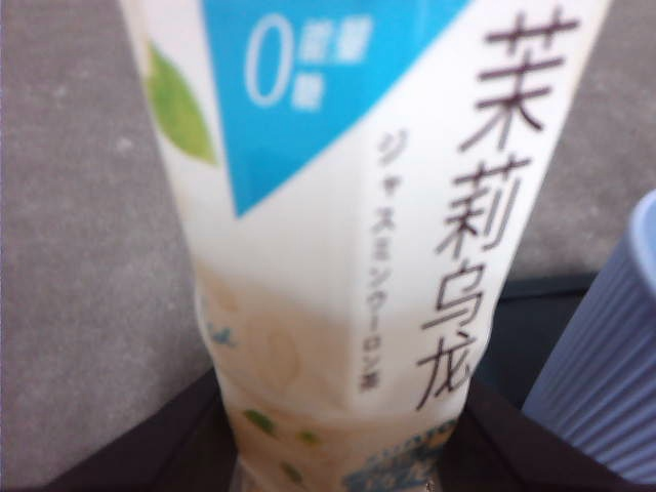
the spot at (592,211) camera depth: 29.6cm
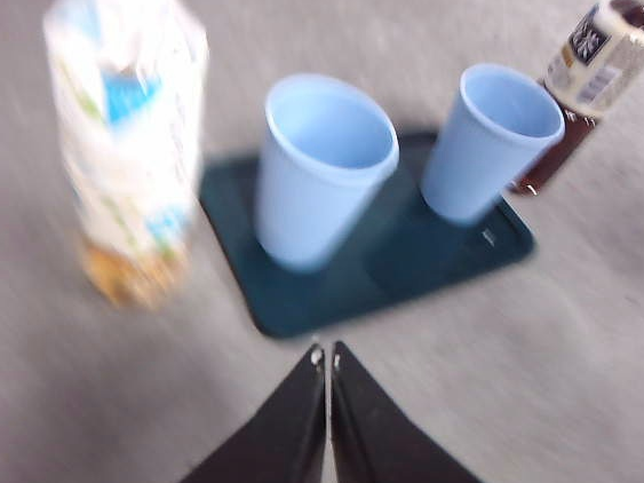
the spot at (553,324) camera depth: 41.7cm
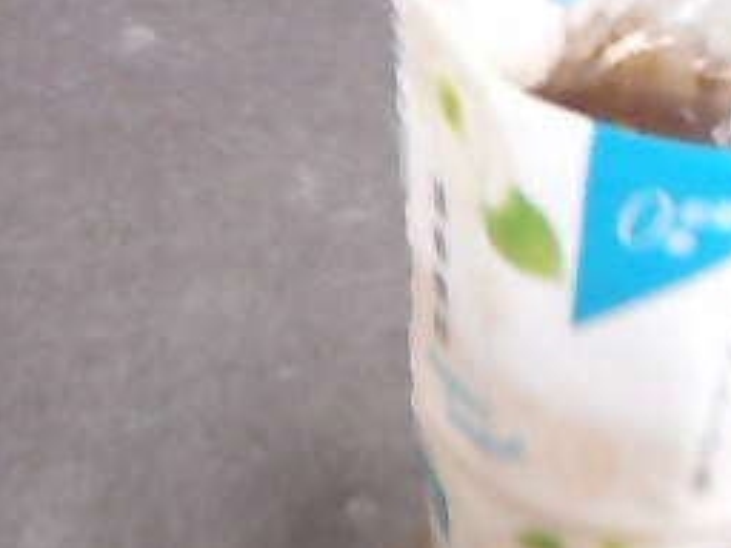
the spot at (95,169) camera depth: 35.9cm
